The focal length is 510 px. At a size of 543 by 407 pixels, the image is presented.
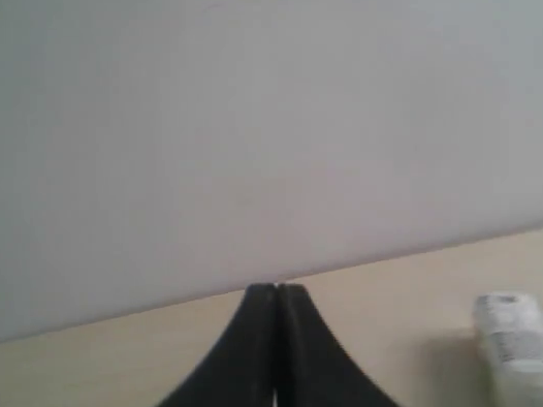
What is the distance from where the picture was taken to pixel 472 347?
22.72 inches

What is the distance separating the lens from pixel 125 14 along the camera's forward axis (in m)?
0.500

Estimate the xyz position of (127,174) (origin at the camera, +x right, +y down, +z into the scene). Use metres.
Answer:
(-0.164, -0.034, 0.579)

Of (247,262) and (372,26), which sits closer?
(372,26)

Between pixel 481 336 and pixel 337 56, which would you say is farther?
pixel 337 56

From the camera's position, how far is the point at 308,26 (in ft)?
1.805

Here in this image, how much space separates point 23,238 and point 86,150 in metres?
0.130

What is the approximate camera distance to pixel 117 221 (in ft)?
1.981

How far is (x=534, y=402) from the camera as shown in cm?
44.8

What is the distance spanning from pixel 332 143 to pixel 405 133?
9.8 centimetres

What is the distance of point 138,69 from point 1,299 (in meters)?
0.323

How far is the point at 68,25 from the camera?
1.614ft

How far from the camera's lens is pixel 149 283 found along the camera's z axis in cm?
65.6

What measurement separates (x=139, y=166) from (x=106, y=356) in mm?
221

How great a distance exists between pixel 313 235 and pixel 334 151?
0.122 m

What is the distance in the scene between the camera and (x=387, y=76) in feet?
1.978

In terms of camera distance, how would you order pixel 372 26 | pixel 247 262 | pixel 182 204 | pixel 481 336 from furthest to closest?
1. pixel 247 262
2. pixel 182 204
3. pixel 372 26
4. pixel 481 336

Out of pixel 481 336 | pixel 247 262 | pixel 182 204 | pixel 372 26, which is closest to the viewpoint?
pixel 481 336

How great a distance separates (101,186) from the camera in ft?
1.898

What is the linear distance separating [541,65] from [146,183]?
0.518 meters

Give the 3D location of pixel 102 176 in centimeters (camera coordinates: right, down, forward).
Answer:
(-19.0, -3.1, 57.4)

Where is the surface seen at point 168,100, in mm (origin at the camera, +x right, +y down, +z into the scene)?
(-112, -112, 551)

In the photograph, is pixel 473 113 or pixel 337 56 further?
pixel 473 113
